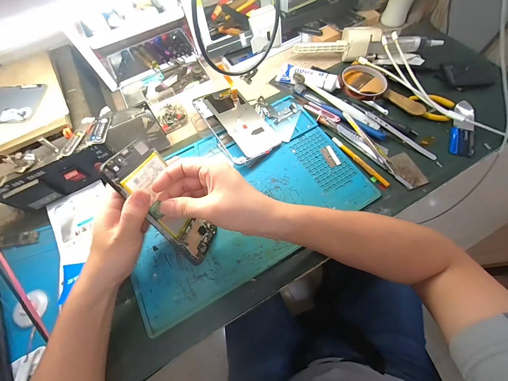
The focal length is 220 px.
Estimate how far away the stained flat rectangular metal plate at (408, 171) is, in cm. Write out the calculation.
Opposite edges: (392, 155), (419, 186)
Real size across the view ≈ 6.5 cm
Size in the image = √((419 − 392)² + (186 − 155)²) = 41 px
Distance = focal length × real size / size in the image = 220 × 6.5 / 41 = 34.9 cm
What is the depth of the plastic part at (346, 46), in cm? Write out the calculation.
Opposite edges: (300, 54), (379, 28)
Real size across the view ≈ 16.6 cm
Size in the image = √((379 − 300)² + (54 − 28)²) = 83 px
Distance = focal length × real size / size in the image = 220 × 16.6 / 83 = 44.0 cm
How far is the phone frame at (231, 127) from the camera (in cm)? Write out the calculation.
Opposite edges: (217, 91), (260, 157)
Real size across the view ≈ 14.1 cm
Size in the image = √((260 − 217)² + (157 − 91)²) = 79 px
Distance = focal length × real size / size in the image = 220 × 14.1 / 79 = 39.3 cm
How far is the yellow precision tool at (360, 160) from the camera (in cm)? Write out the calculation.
Opposite edges: (332, 137), (389, 186)
Real size across the view ≈ 12.2 cm
Size in the image = √((389 − 332)² + (186 − 137)²) = 75 px
Distance = focal length × real size / size in the image = 220 × 12.2 / 75 = 35.8 cm
